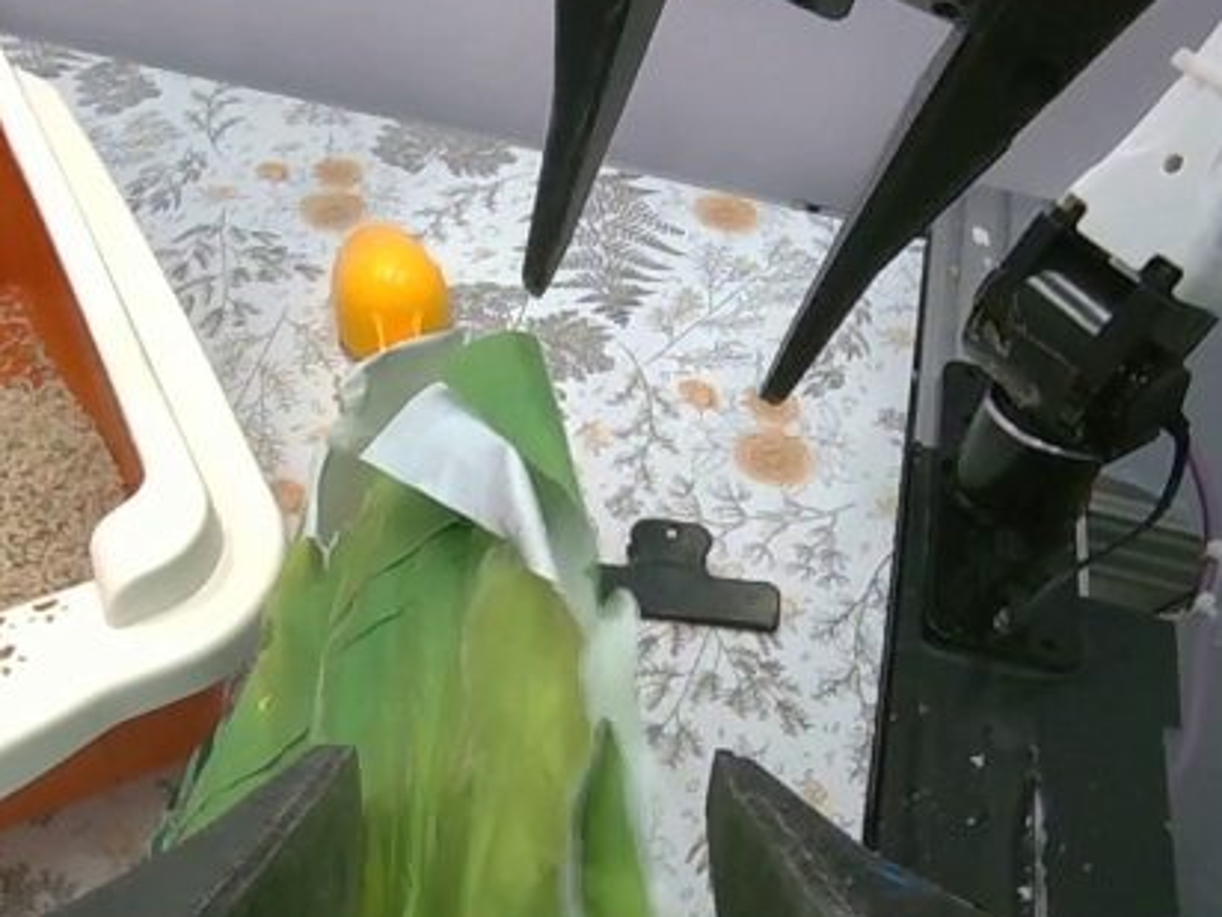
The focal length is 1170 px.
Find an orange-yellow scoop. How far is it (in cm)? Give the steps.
Location: (392, 292)
Opposite edges: (336, 301), (434, 267)
Apparent size = √((434 - 336)² + (301 - 267)²) = 104 px
Real size ≈ 5.3 cm
Distance = focal length · real size / apparent size = 1170 · 5.3 / 104 = 59.6 cm
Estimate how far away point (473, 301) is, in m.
0.641
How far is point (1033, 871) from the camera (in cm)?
45.2
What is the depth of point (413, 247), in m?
0.601
